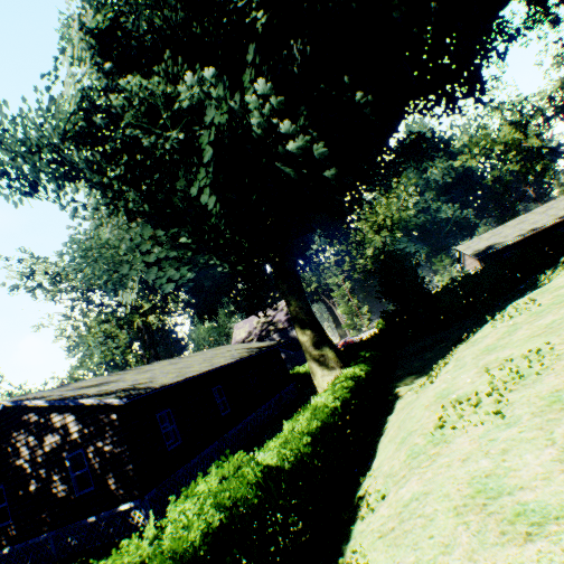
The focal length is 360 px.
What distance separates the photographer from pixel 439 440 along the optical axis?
22.2 ft

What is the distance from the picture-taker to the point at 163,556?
4351 millimetres

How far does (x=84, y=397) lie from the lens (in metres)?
13.5

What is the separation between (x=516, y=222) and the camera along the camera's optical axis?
43638 mm

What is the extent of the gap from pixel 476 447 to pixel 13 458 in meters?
18.0

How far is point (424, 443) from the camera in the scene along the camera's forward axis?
7.03m

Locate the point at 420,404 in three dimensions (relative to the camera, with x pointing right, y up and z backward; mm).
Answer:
(3350, -3006, -9191)

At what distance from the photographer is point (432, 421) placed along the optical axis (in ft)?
25.0

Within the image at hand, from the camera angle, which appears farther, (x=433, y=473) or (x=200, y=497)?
(x=200, y=497)

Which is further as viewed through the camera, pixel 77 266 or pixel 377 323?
pixel 377 323

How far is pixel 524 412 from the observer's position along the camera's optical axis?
587cm

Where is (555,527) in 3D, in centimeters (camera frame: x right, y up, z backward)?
(267, -242, -381)

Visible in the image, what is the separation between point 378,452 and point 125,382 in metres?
12.1

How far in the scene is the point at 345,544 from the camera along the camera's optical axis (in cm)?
627

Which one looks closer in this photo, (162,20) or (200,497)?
(200,497)

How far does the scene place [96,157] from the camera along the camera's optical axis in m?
14.3

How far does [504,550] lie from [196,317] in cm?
2344

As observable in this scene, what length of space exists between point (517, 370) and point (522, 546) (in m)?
4.11

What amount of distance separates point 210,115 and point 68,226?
15427 mm

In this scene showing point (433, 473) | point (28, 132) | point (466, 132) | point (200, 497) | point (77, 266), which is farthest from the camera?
point (466, 132)

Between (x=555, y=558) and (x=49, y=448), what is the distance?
1686 cm

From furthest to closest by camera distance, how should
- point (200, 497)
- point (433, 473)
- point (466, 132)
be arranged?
point (466, 132)
point (200, 497)
point (433, 473)

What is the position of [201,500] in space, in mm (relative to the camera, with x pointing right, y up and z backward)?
(-1274, -3399, -5597)
